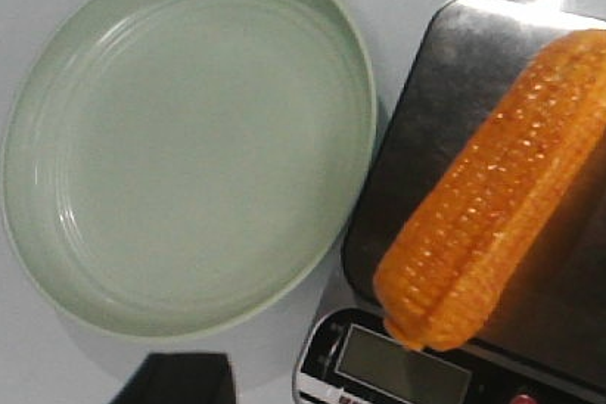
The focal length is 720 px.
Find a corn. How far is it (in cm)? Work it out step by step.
Position in the image: (446, 270)
Edge pixels: (458, 156), (549, 217)
Apparent size = √((549 − 458)² + (217 − 156)²) = 110 px
Physical size ≈ 3.9 cm
Depth = focal length × physical size / apparent size = 720 × 3.9 / 110 = 25.5 cm
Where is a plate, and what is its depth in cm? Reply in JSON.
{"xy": [187, 146], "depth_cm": 36.9}
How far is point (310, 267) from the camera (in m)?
0.309
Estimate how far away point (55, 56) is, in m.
0.385
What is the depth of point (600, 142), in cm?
28.7
